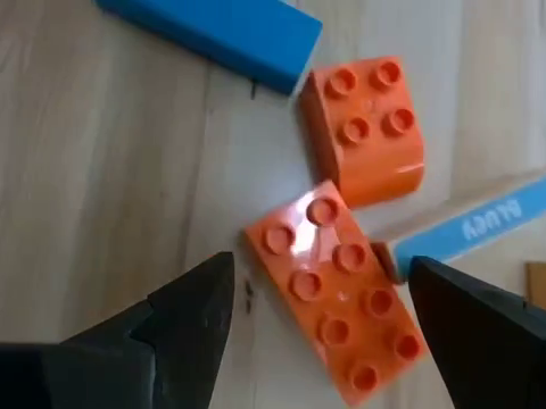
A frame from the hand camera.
### The small tan block at (543, 283), relative to the gripper: left side or right side? Answer in JSON.
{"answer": "right"}

### left or right of the gripper, the square orange brick at (364, 128)? Answer in JSON.
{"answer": "right"}

### How far left or right should I steer the arm to line up with the long orange studded brick at (338, 297)? (Unit: mm) Answer in JSON. Positive means left.
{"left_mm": -4}

### How much distance separates the camera from the long orange studded brick at (338, 297)? (Unit: mm) Answer in JSON.
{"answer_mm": 110}

